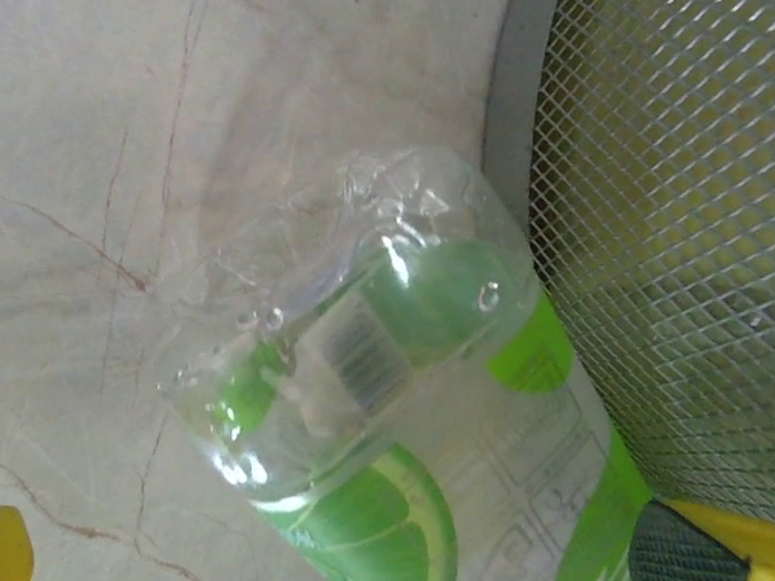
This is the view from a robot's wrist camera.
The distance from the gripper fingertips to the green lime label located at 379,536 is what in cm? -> 1.0 centimetres.
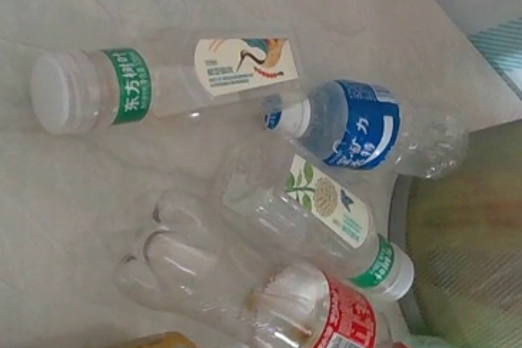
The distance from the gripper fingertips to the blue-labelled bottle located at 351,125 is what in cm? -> 30.1 centimetres.
